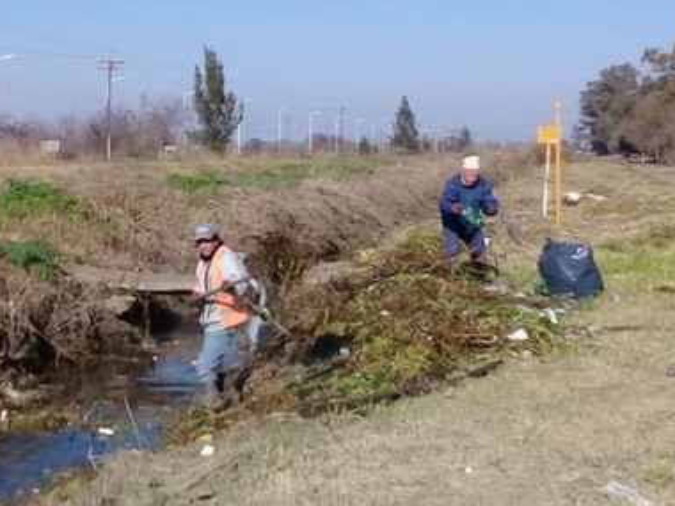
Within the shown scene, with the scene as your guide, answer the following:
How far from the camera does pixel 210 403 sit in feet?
33.6

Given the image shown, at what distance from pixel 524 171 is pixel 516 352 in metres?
42.6

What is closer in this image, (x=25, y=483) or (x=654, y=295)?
(x=25, y=483)

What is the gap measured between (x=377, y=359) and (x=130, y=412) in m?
3.10

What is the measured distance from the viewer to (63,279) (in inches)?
597

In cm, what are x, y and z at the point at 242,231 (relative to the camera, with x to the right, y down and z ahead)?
(-173, -39, 2068)

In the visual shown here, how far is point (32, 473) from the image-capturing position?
9538 mm

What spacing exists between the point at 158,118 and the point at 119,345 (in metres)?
53.3

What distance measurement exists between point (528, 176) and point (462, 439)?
39239mm

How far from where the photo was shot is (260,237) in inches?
804

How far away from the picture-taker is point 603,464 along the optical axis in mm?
6540

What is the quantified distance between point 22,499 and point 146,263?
11385 mm

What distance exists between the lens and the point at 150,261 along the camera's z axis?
65.2ft

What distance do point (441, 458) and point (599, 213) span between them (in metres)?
19.4

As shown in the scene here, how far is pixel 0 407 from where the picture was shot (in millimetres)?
11677

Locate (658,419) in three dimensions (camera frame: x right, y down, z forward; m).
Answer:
(2.04, 1.07, 7.50)

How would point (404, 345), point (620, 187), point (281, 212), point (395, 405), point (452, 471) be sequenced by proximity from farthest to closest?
point (620, 187) > point (281, 212) > point (404, 345) > point (395, 405) > point (452, 471)

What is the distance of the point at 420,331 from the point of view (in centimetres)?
1032

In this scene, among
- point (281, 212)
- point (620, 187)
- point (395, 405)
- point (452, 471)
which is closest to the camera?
point (452, 471)

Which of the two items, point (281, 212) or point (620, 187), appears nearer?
point (281, 212)

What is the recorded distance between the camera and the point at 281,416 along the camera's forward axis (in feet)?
28.2

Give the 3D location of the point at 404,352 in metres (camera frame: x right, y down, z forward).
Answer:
(0.56, 0.85, 9.83)

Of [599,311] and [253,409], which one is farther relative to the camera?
[599,311]
